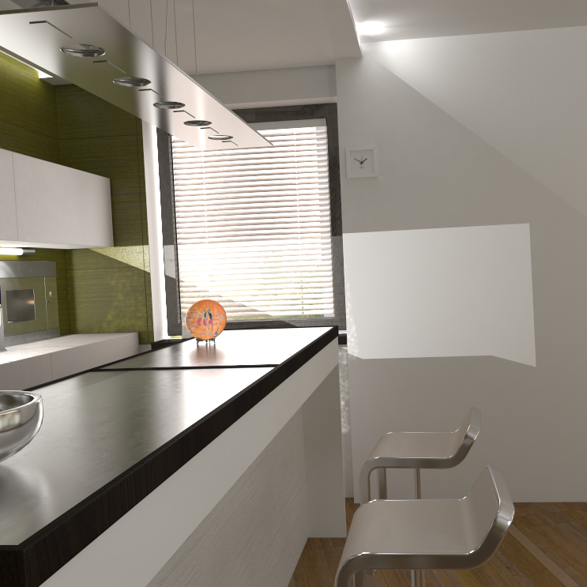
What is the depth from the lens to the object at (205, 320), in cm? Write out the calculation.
Opposite edges: (205, 299), (205, 340)
True size across the line of sight ≈ 18.3 cm
Apparent size = 340 - 299 = 41 px
Focal length ≈ 700 px
Distance = focal length × true size / apparent size = 700 × 18.3 / 41 = 312.4 cm
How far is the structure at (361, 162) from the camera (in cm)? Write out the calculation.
Opposite edges: (346, 162), (377, 162)
True size across the line of sight ≈ 18.1 cm
Apparent size = 377 - 346 = 31 px
Distance = focal length × true size / apparent size = 700 × 18.1 / 31 = 408.7 cm
